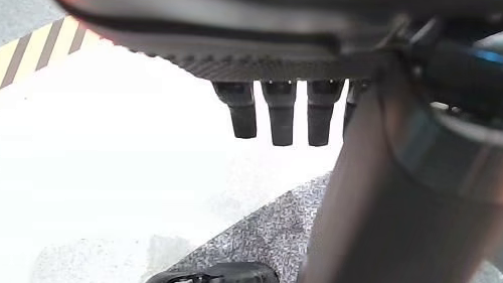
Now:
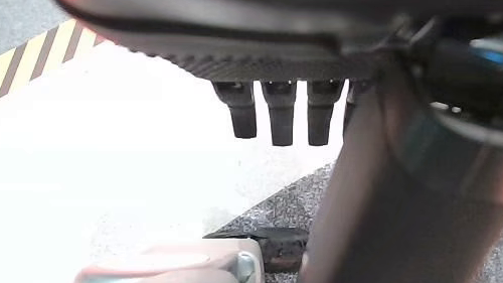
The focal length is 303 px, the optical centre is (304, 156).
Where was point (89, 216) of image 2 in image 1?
[22, 259]
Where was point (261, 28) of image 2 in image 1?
on the gripper
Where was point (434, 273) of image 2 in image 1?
on the gripper
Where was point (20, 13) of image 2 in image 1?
out of view
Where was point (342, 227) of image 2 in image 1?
on the gripper
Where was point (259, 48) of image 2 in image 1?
on the gripper
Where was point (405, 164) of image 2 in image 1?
on the gripper
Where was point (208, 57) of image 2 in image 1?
on the gripper
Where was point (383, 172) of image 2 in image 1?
on the gripper
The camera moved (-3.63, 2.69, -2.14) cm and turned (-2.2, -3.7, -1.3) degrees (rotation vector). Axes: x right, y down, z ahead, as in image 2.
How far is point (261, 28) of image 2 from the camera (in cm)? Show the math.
Match in image 1: it moves with the camera, so can't triangulate
Depth ≈ 5.5 cm
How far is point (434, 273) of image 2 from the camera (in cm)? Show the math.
Match in image 1: it moves with the camera, so can't triangulate
Depth ≈ 6.0 cm
